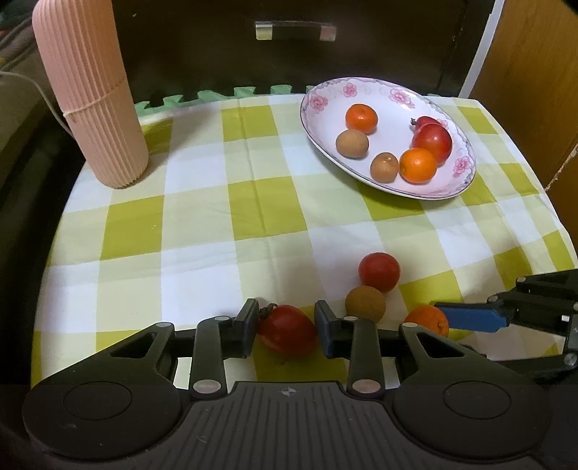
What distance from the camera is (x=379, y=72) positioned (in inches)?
11.63

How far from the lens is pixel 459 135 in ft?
0.77

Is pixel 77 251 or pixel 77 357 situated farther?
pixel 77 251

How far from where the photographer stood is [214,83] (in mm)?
285

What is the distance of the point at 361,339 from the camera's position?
88mm

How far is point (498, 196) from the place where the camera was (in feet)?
0.78

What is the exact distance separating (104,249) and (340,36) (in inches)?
13.23

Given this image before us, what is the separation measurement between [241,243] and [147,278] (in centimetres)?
7.4

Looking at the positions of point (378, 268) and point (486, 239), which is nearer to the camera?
point (378, 268)

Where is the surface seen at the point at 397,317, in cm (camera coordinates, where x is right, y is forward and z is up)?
(7.7, 17.5, -5.1)

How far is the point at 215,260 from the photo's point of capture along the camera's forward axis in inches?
7.32

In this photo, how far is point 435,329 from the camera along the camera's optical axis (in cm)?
14.3

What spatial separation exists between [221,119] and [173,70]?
0.335 ft

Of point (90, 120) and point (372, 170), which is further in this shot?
point (372, 170)

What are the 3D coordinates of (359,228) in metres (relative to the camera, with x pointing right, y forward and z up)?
(0.056, 0.208, 0.013)

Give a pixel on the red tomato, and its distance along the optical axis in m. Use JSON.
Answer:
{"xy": [288, 331], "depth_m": 0.138}

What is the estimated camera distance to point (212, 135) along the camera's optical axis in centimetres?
25.1

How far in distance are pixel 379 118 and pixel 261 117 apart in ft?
0.43
